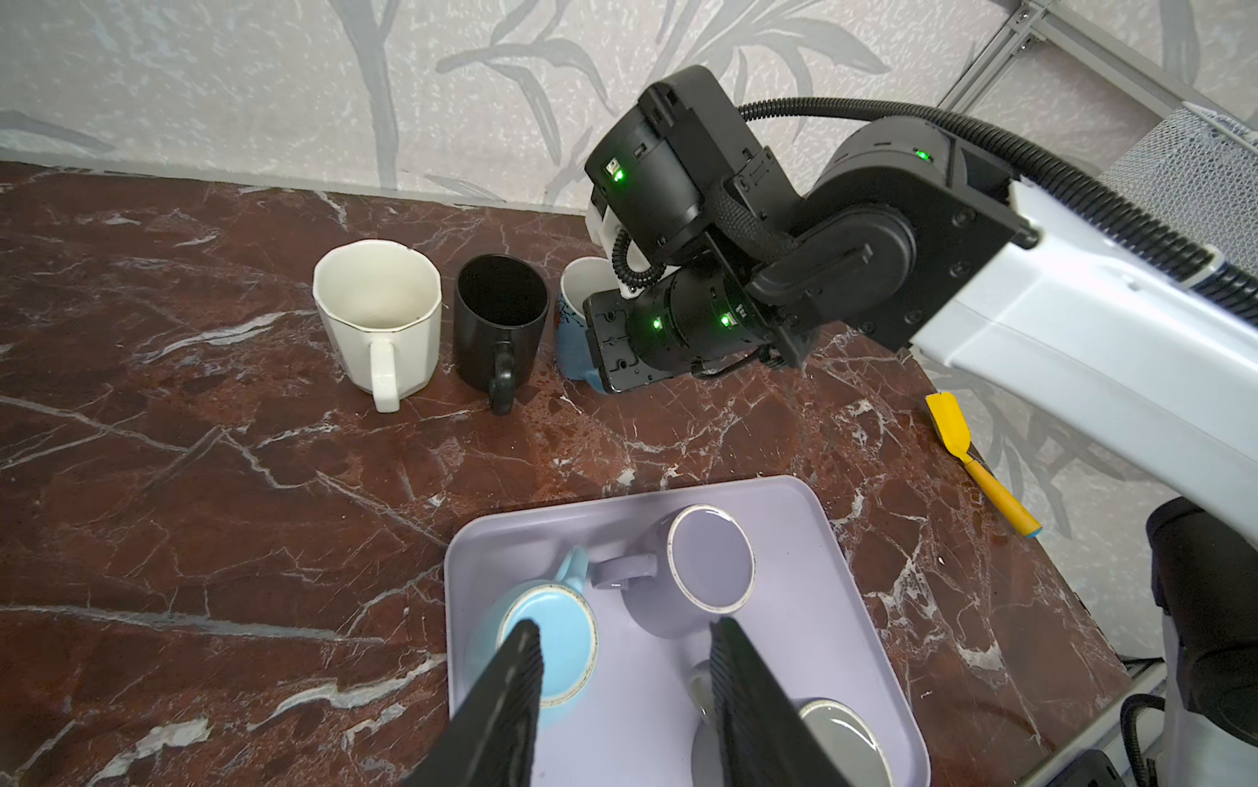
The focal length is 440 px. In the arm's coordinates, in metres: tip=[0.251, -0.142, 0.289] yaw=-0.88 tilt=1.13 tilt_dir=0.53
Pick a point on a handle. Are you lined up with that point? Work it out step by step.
Handle: pixel (382, 348)
Going straight down, the gripper lands at: (493, 713)
Gap right in the picture ≈ -0.117 m
Gap up in the picture ≈ 0.194 m
Picture right, in the arm's axes = (cos(yaw), sin(yaw)) = (cos(-0.88), sin(-0.88)) = (0.637, -0.771)
Picture up, in the arm's axes = (-sin(yaw), cos(yaw)) = (0.771, 0.637)
Move = gap right × picture right + gap up × picture up = -0.117 × (0.637, -0.771) + 0.194 × (0.771, 0.637) = (0.075, 0.214) m
New position = tip + move = (0.251, -0.142) + (0.075, 0.214) = (0.326, 0.072) m
Distance to move = √(0.075² + 0.214²) = 0.227 m
Lined up (within 0.02 m)? 0.227 ≥ 0.02, so no
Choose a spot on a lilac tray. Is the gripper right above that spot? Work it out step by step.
Lilac tray: pixel (622, 739)
Going straight down, the gripper lands at: (493, 713)
Gap right in the picture ≈ 0.095 m
Gap up in the picture ≈ -0.015 m
Picture right, in the arm's axes = (cos(yaw), sin(yaw)) = (cos(-0.88), sin(-0.88)) = (0.637, -0.771)
Picture up, in the arm's axes = (-sin(yaw), cos(yaw)) = (0.771, 0.637)
Move = gap right × picture right + gap up × picture up = 0.095 × (0.637, -0.771) + (-0.015) × (0.771, 0.637) = (0.049, -0.083) m
New position = tip + move = (0.251, -0.142) + (0.049, -0.083) = (0.300, -0.225) m
Distance to move = √(0.049² + (-0.083)²) = 0.096 m
Lined up (within 0.02 m)? 0.096 ≥ 0.02, so no
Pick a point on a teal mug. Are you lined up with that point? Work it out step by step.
Teal mug: pixel (548, 602)
Going straight down, the gripper lands at: (493, 713)
Gap right in the picture ≈ 0.013 m
Gap up in the picture ≈ 0.046 m
Picture right, in the arm's axes = (cos(yaw), sin(yaw)) = (cos(-0.88), sin(-0.88)) = (0.637, -0.771)
Picture up, in the arm's axes = (-sin(yaw), cos(yaw)) = (0.771, 0.637)
Move = gap right × picture right + gap up × picture up = 0.013 × (0.637, -0.771) + 0.046 × (0.771, 0.637) = (0.044, 0.019) m
New position = tip + move = (0.251, -0.142) + (0.044, 0.019) = (0.295, -0.123) m
Distance to move = √(0.044² + 0.019²) = 0.048 m
Lined up (within 0.02 m)? 0.048 ≥ 0.02, so no
